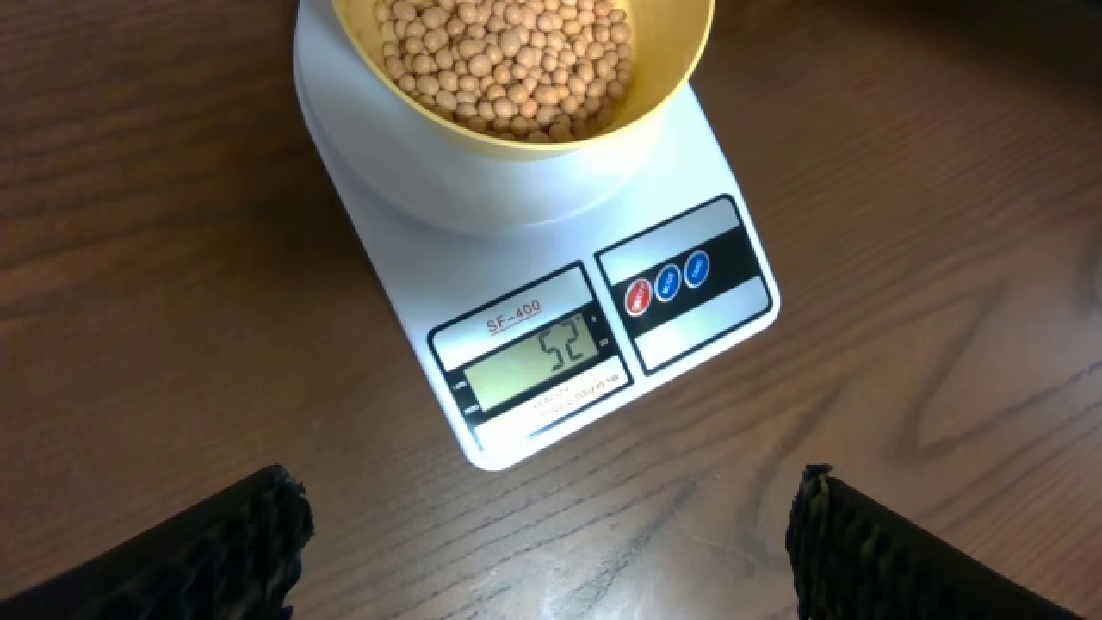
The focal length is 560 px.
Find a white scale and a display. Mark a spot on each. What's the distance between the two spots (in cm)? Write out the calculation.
White scale: at (569, 303), depth ≈ 22.5 cm
Display: at (560, 345), depth ≈ 22.6 cm
Offset across the image ≈ 1.7 cm
Depth offset = 22.6 − 22.5 = 0.1 cm
Straight-line distance = √(offset across the image² + depth offset²) = √(1.7² + 0.1²) = 1.7 cm
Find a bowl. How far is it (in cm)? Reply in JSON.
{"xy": [667, 42], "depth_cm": 19.5}
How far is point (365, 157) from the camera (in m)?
0.199
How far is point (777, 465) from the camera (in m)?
0.259
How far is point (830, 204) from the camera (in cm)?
27.7
